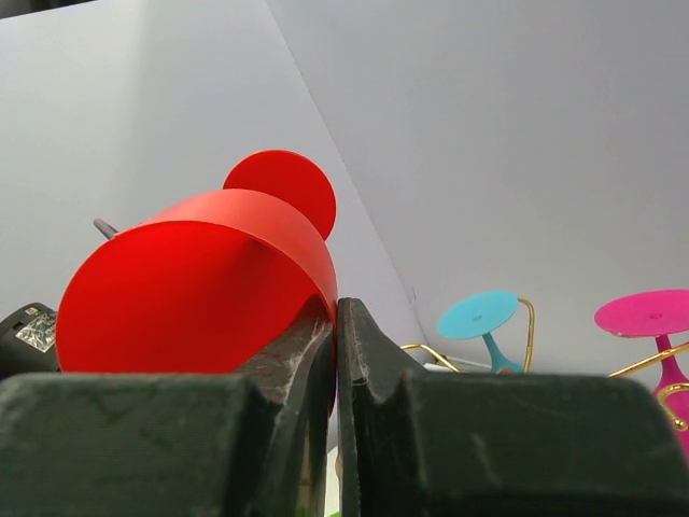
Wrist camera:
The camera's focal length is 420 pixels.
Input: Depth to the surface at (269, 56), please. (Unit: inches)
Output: 33.0 inches
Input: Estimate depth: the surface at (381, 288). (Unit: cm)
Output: 97.9 centimeters
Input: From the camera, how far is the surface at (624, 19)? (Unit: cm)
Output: 43.9 centimeters
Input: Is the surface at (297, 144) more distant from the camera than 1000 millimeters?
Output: no
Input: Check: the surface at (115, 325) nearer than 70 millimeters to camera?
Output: no
